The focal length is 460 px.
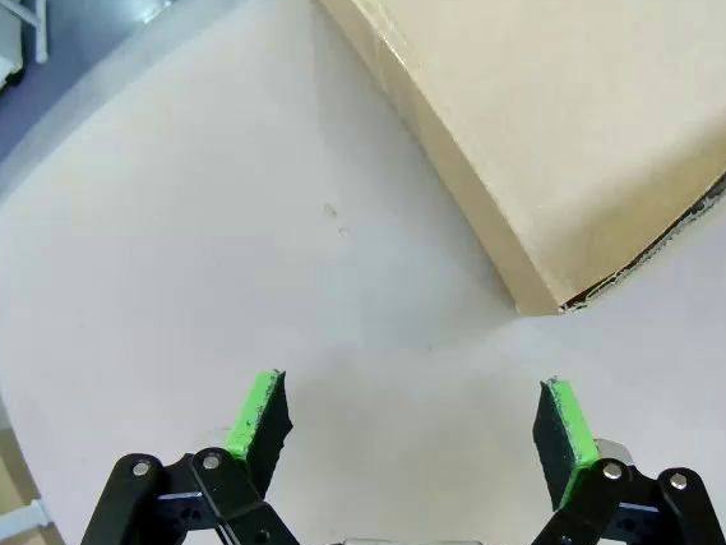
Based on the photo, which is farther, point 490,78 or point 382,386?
point 382,386

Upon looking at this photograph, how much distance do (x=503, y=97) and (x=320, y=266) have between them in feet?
0.469

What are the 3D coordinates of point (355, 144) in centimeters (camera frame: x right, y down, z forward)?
(-0.5, -7.2, 25.5)

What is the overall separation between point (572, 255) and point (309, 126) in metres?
0.182

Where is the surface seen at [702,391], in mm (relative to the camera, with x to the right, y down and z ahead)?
(187, 66, 201)

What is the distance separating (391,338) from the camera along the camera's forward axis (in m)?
0.239

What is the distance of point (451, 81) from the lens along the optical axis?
0.462 ft

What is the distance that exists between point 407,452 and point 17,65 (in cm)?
214.0

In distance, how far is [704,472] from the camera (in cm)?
19.5

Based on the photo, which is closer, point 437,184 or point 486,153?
point 486,153

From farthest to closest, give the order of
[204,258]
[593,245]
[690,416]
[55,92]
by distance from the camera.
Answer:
1. [55,92]
2. [204,258]
3. [690,416]
4. [593,245]

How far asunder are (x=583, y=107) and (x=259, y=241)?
0.612 feet

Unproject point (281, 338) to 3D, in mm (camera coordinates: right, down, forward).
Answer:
(-45, 36, 251)

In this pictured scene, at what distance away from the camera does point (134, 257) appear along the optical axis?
0.277m

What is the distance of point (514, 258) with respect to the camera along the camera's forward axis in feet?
0.525

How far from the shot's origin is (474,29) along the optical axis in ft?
0.460

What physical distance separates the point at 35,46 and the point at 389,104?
2.077 meters

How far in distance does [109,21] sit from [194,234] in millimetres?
1685

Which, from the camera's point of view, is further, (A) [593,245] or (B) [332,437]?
(B) [332,437]

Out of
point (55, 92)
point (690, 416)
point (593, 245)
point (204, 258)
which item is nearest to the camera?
point (593, 245)

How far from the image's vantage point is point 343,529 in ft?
0.759

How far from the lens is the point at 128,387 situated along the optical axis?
0.268 meters

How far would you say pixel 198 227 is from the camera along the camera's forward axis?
0.883 feet
